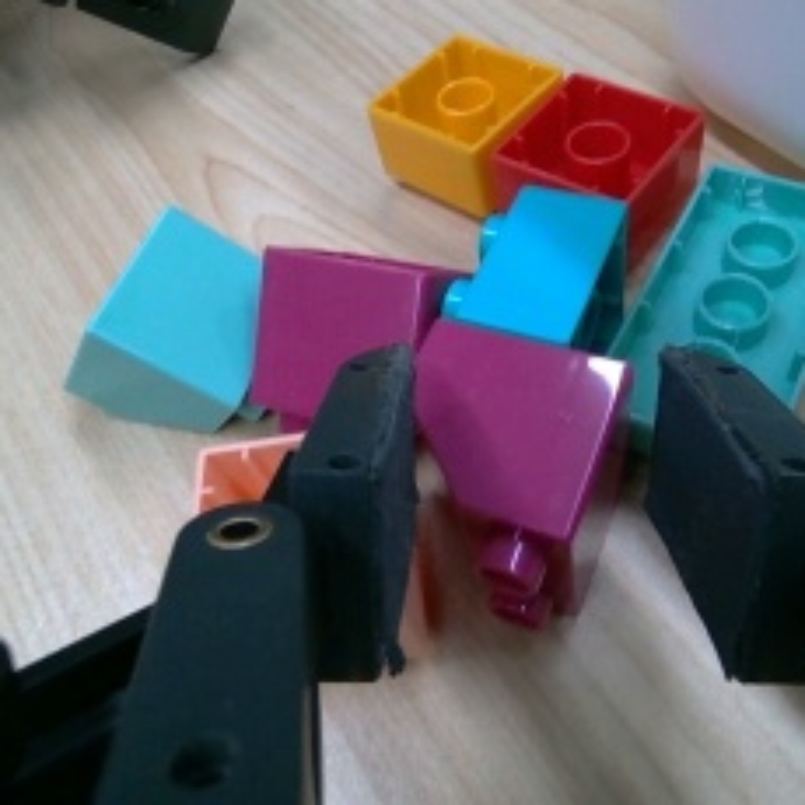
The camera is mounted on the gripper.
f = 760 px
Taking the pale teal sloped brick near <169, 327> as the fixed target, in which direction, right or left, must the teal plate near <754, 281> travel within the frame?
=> Left.
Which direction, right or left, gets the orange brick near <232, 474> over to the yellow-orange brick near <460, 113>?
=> Right.
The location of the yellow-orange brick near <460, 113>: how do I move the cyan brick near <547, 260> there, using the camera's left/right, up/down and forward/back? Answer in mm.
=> Left: 15 mm, then up: 38 mm, then forward: 40 mm.
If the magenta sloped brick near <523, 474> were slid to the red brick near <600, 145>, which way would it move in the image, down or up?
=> Up.
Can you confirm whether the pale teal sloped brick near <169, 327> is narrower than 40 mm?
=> Yes.
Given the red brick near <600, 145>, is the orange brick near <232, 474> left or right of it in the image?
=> Left.
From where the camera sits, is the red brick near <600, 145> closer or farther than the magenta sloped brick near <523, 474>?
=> Farther.
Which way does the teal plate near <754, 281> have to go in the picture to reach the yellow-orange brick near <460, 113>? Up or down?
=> Up.
